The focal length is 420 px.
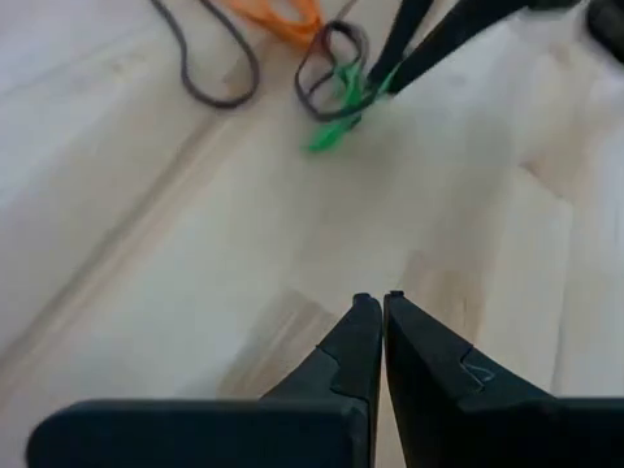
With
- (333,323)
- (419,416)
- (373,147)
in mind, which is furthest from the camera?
(373,147)

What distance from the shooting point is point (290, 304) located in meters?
0.158

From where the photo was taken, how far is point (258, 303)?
0.504ft

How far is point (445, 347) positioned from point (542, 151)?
229 mm

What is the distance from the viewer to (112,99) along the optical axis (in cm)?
16.6

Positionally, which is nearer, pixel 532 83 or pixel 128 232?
pixel 128 232

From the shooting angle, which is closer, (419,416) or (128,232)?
(419,416)

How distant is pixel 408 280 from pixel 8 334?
0.140m

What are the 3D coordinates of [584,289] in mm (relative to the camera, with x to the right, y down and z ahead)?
(149, 30, 218)

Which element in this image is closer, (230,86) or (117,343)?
(117,343)

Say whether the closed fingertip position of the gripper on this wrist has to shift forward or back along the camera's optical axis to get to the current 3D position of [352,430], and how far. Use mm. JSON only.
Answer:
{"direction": "back", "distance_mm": 73}

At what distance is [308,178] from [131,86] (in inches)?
3.08

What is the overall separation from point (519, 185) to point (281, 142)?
0.459ft

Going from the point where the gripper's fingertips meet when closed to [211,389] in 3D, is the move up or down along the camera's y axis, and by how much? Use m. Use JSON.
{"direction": "down", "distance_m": 0.030}

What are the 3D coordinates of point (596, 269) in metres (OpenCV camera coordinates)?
(0.162, 0.020, 0.227)

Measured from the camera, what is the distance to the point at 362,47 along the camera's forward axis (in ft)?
0.753

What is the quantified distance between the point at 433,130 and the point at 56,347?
7.56 inches

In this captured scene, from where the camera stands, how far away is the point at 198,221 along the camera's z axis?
15.8 centimetres

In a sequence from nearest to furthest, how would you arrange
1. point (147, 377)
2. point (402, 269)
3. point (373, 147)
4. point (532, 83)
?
1. point (147, 377)
2. point (402, 269)
3. point (373, 147)
4. point (532, 83)

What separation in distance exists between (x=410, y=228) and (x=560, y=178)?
0.417 ft

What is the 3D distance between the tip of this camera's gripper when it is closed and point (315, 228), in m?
0.072

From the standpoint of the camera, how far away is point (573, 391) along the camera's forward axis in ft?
0.615

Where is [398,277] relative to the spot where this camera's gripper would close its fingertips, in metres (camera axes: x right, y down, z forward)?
(0.019, -0.001, 0.070)

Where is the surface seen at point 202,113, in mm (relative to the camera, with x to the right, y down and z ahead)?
(-45, -49, 177)

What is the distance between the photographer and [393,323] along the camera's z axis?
0.285 ft

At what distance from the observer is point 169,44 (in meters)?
0.185

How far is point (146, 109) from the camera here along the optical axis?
169 millimetres
